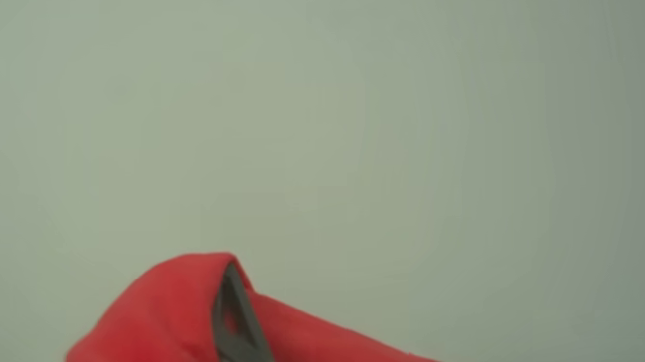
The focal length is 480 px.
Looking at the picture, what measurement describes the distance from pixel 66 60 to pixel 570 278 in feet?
1.816

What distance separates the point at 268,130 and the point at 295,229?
0.108 meters

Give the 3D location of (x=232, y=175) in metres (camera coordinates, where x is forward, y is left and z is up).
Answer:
(0.497, 0.095, 0.005)

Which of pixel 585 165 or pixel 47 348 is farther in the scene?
pixel 47 348

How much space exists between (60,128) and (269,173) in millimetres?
248

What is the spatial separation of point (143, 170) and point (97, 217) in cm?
8.7

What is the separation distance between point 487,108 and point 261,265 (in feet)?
0.876

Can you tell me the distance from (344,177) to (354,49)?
4.75 inches

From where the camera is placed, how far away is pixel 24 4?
463mm

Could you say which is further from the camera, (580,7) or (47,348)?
(47,348)

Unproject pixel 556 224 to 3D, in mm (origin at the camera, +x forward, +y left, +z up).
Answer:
(482, -211, -42)

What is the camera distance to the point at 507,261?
0.492 m

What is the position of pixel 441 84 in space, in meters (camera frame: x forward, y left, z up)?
(0.464, -0.103, 0.085)

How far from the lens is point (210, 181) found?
1.640ft

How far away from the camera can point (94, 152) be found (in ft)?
1.646

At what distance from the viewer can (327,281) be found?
20.14 inches

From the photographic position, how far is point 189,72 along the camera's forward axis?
0.474 m

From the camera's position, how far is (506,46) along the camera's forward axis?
0.452m

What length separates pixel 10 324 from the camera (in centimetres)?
55.9

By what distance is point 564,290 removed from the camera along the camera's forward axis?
49.4cm
